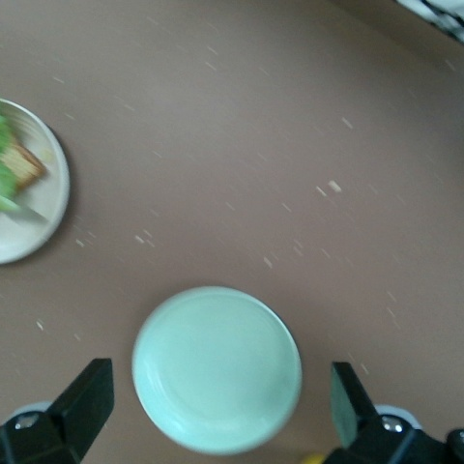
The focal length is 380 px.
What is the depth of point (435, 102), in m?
0.446
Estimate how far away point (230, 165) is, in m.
0.459
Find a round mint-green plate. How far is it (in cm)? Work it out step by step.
Pixel: (216, 364)
Opposite edges: (159, 428), (274, 313)
Size in pixels = sqrt((274 - 159)^2 + (428 - 313)^2) = 163 px
Physical size ≈ 19.9 cm
Distance from the camera = focal length * physical size / size in pixels = 380 * 19.9 / 163 = 46.4 cm
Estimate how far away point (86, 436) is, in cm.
12.5
